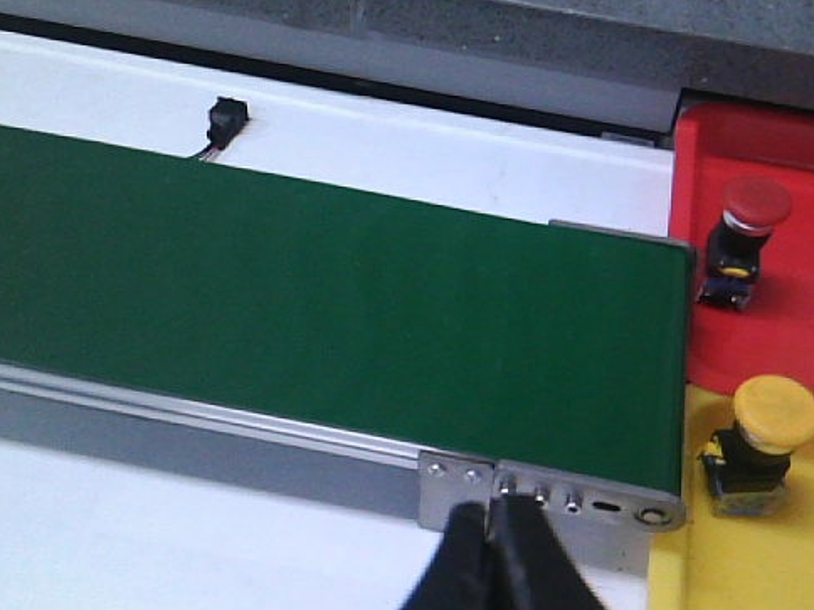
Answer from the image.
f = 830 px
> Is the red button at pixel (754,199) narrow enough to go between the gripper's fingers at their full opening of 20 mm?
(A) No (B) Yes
A
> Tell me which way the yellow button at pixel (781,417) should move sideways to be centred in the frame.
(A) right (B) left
B
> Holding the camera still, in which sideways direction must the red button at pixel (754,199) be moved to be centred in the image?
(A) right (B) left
B
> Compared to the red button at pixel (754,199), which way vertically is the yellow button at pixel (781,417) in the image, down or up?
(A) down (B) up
A
